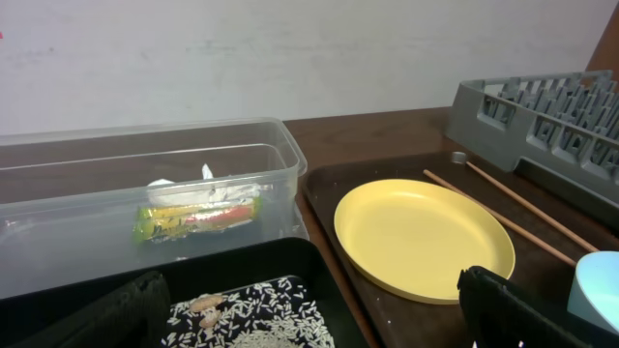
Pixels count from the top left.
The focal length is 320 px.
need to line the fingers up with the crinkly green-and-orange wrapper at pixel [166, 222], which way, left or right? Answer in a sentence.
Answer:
Horizontally, the crinkly green-and-orange wrapper at pixel [166, 222] is offset from the gripper to the left.
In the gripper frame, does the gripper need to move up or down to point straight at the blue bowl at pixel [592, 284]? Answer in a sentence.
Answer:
To aim directly at the blue bowl at pixel [592, 284], the end effector must shift, in its own frame, down.
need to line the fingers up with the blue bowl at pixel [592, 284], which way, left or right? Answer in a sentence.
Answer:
Horizontally, the blue bowl at pixel [592, 284] is offset from the gripper to the right.
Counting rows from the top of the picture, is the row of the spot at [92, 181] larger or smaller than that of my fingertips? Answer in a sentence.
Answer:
The row number is smaller for the spot at [92, 181].
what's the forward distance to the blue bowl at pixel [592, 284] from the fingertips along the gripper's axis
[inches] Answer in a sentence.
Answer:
The fingertips would draw level with the blue bowl at pixel [592, 284] after a forward move of 5.3 in.
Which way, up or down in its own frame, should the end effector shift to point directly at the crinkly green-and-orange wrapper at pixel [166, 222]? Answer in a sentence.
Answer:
In the tool frame, the vertical direction toward the crinkly green-and-orange wrapper at pixel [166, 222] is down.
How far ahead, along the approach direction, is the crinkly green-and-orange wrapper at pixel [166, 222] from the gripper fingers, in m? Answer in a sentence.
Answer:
The approach-axis offset between the TCP and the crinkly green-and-orange wrapper at pixel [166, 222] is 0.142 m.
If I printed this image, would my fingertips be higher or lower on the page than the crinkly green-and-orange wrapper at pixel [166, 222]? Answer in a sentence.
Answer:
The fingertips are lower in the image.
